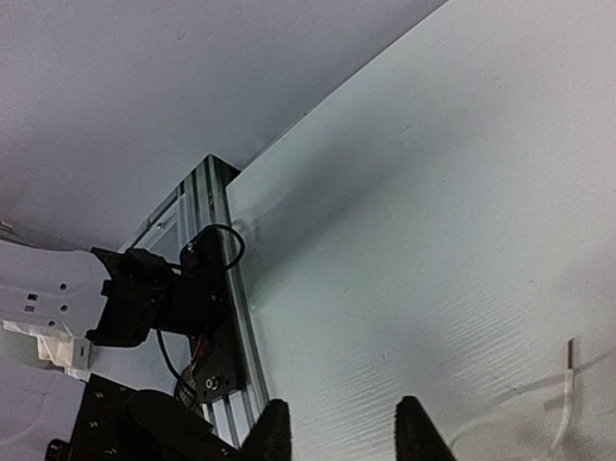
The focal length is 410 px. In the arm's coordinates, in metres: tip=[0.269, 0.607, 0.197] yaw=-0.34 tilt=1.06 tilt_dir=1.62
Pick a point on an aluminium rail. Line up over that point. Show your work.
Aluminium rail: pixel (242, 319)
Going straight down, the gripper lands at: (514, 393)
Offset right in the picture ≈ -0.258 m
Offset up in the picture ≈ 0.085 m
Picture right, in the arm's axes = (cos(yaw), sin(yaw)) = (cos(-0.34), sin(-0.34)) = (0.943, -0.333)
Picture up, in the arm's axes = (-sin(yaw), cos(yaw)) = (0.333, 0.943)
Move = offset right × picture right + offset up × picture up = -0.258 × (0.943, -0.333) + 0.085 × (0.333, 0.943) = (-0.215, 0.166) m
Goal = tip + move = (0.269, 0.607) + (-0.215, 0.166) = (0.054, 0.773) m
Distance to move = √((-0.215)² + 0.166²) = 0.272 m
Lined up before moving (within 0.02 m)? 0.272 ≥ 0.02, so no
